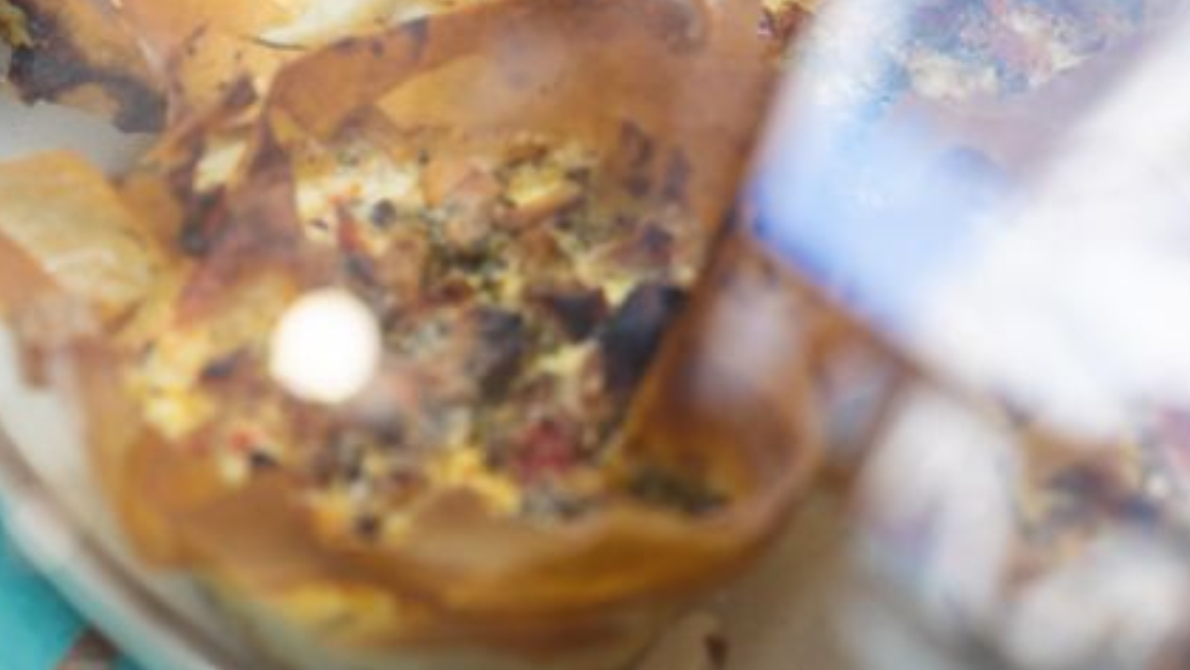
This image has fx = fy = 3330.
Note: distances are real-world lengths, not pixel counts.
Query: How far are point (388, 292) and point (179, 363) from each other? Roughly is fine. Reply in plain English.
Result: That's roughly 3 centimetres.
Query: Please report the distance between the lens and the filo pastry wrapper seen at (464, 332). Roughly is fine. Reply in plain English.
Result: Roughly 49 centimetres.
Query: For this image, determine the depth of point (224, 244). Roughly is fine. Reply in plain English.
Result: It's 49 centimetres away.
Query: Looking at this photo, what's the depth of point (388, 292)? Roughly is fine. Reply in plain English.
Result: About 49 centimetres from the camera.
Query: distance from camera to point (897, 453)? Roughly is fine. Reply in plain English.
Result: It's about 49 centimetres away.
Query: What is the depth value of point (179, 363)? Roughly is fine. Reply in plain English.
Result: Somewhere near 48 centimetres.
